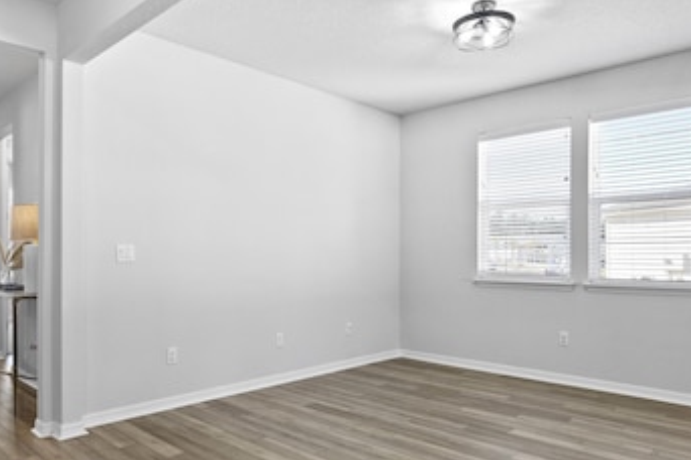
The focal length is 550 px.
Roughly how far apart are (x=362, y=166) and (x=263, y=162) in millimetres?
1331

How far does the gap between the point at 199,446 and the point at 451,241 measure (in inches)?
135

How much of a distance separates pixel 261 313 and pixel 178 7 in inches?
96.6

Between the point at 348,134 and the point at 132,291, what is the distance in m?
2.75

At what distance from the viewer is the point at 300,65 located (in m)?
4.58

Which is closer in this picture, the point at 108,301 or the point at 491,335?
the point at 108,301

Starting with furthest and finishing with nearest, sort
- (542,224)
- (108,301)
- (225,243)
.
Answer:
(542,224), (225,243), (108,301)

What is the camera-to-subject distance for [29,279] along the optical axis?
4758 millimetres

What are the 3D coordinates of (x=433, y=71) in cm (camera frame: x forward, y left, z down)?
(479, -71, -134)

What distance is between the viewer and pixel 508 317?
5284mm

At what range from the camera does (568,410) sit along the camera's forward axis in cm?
409

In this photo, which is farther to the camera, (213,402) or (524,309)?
(524,309)

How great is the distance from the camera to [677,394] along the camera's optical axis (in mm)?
4391

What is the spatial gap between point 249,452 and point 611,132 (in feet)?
12.7

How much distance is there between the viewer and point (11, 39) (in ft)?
10.4

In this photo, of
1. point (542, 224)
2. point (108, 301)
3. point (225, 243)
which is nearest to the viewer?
point (108, 301)

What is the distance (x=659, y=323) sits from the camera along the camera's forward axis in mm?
4507

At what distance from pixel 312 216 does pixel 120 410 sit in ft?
7.82

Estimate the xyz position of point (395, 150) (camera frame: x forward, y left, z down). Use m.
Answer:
(6.11, -0.50, -0.86)

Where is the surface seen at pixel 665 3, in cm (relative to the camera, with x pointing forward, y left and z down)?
(363, -195, -140)

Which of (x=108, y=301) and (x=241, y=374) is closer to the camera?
(x=108, y=301)

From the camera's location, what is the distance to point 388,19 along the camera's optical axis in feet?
12.3

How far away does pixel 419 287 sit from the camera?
593cm
